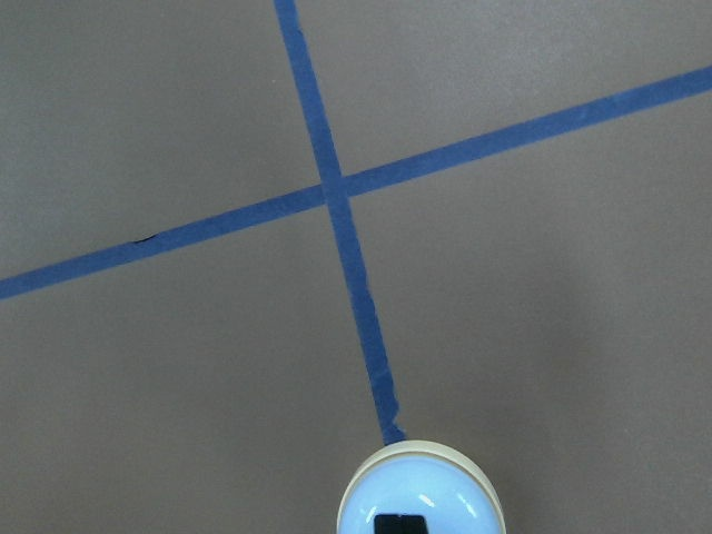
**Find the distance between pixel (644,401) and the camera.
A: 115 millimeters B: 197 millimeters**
B

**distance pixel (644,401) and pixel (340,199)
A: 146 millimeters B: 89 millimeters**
A

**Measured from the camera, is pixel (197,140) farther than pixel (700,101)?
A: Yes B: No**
A

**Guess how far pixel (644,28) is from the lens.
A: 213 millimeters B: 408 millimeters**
A

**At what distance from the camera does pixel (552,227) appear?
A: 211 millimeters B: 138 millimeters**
A

